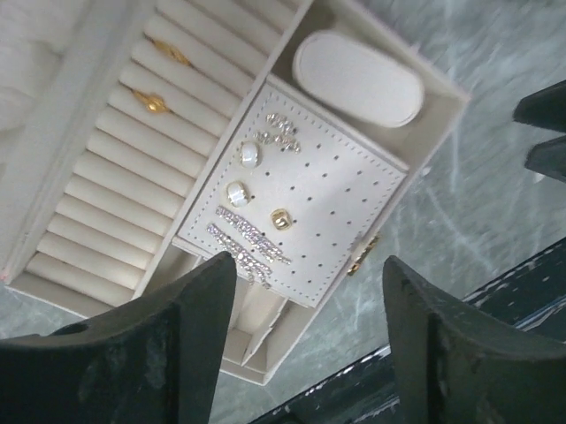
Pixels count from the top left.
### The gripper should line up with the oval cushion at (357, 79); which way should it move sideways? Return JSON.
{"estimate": "right"}

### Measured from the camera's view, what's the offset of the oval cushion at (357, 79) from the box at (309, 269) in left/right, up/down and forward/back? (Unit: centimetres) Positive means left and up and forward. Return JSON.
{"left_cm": -2.7, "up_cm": 10.4, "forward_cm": -3.8}

